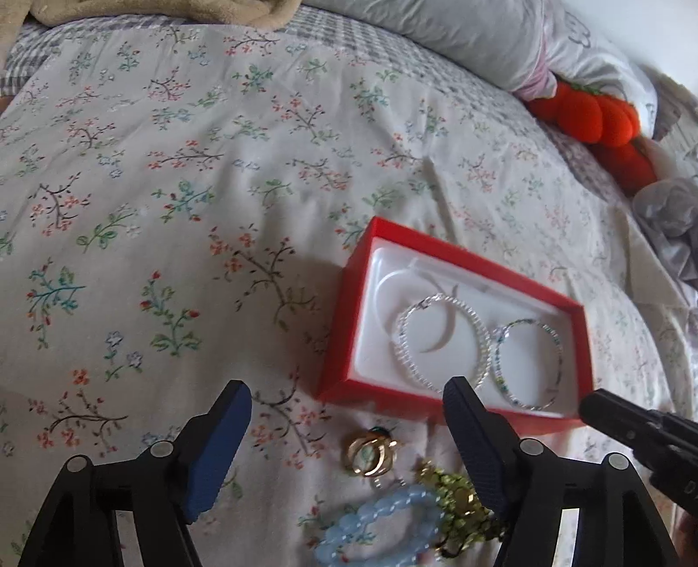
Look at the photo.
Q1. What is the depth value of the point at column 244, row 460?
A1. 5.6 inches

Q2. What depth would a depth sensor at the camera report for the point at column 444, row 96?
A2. 13.6 inches

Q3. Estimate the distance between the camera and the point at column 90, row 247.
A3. 6.0 inches

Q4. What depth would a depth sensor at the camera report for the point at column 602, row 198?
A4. 18.2 inches

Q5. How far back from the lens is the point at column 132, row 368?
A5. 5.5 inches

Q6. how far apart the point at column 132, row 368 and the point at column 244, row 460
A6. 3.0 inches

